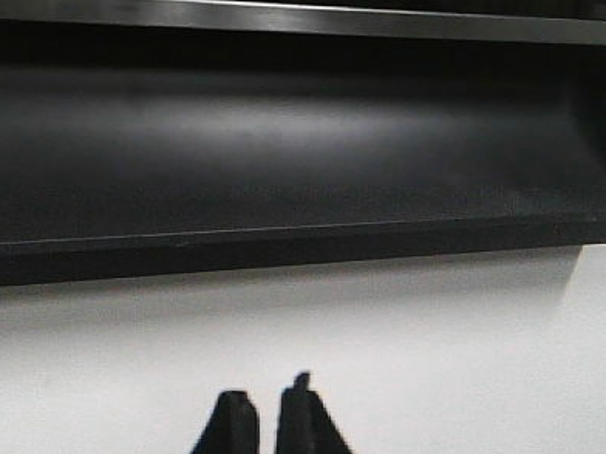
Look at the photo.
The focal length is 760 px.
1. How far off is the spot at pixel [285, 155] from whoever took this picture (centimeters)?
41.9
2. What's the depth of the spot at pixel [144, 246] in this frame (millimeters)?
361
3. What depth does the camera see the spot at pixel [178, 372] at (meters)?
0.459
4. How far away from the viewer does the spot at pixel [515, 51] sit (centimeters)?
48.6
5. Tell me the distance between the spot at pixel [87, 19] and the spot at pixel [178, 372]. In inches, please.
8.6
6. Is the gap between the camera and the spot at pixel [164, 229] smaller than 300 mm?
No
